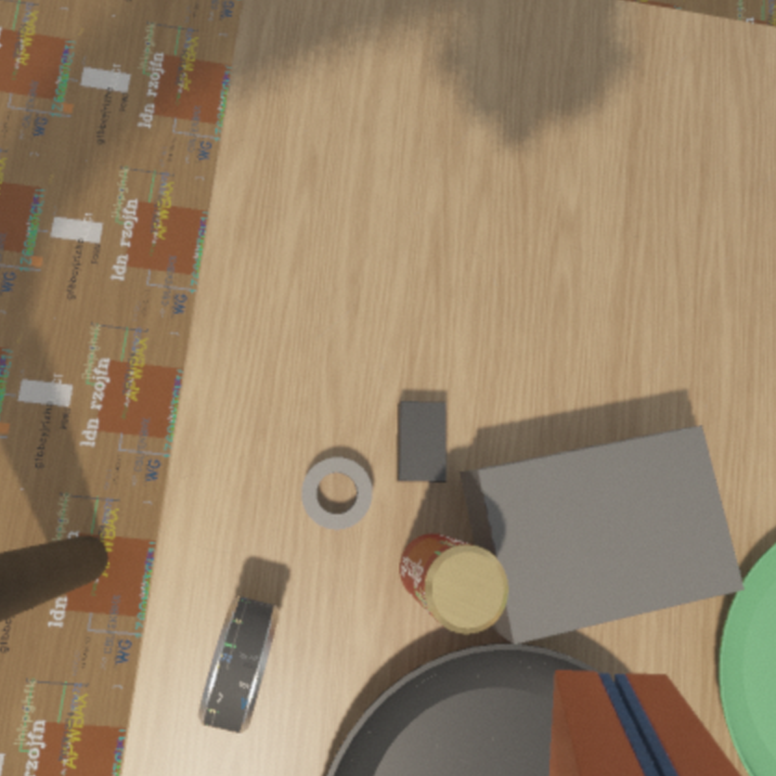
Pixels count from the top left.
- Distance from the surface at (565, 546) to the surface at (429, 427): 134 mm
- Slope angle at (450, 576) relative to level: 0 degrees
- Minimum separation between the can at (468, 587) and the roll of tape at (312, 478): 42 mm
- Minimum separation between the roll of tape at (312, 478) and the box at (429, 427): 21 mm
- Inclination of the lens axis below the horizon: 80 degrees
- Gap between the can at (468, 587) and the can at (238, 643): 93 mm
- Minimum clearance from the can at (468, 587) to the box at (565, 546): 11 mm
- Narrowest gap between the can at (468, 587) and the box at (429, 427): 40 mm
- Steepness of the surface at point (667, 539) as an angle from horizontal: 0 degrees
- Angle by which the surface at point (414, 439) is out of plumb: 90 degrees
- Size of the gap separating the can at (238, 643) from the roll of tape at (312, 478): 65 mm
